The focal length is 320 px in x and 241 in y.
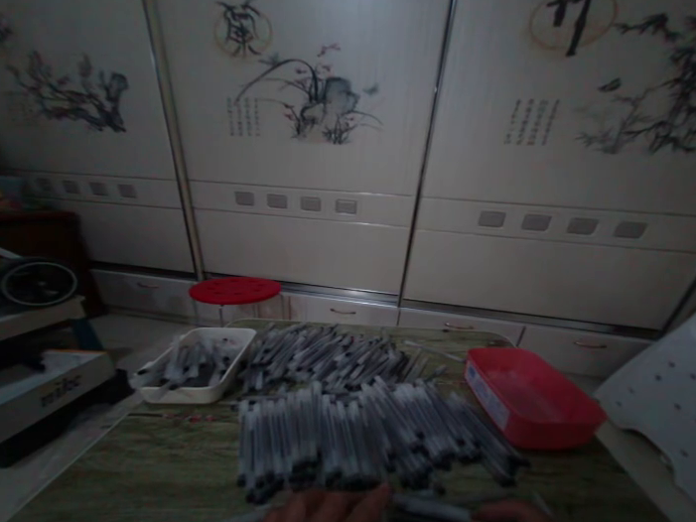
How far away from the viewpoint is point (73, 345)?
4.287 feet

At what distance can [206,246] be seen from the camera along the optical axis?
1.63 m

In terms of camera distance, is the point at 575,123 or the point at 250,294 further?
the point at 250,294

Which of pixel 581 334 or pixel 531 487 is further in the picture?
pixel 581 334

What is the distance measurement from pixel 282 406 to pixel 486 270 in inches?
40.00

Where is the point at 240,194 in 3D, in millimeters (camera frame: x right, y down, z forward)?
(-450, -363, 1447)

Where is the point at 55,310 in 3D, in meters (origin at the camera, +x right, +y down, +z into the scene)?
(-0.995, 0.235, 1.160)

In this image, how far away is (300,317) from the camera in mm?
1499

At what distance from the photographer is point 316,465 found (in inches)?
13.38

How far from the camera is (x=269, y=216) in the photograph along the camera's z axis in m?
1.44

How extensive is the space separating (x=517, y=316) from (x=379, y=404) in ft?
3.36

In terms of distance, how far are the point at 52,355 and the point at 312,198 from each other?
1242 millimetres

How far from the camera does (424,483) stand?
1.050ft

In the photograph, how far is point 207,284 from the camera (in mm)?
1298

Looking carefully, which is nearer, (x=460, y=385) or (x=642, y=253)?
(x=460, y=385)

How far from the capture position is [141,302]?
183.7 cm

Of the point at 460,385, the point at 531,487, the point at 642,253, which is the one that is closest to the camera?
the point at 531,487

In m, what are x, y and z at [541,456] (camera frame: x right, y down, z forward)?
(0.256, 0.343, 0.362)

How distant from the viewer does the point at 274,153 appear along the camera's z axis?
1.32 m

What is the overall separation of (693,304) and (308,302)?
1.50 meters

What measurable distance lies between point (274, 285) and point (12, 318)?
31.33 inches

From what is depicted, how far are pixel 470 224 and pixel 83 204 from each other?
184.0 centimetres

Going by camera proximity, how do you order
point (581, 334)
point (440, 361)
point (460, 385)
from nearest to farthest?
1. point (460, 385)
2. point (440, 361)
3. point (581, 334)
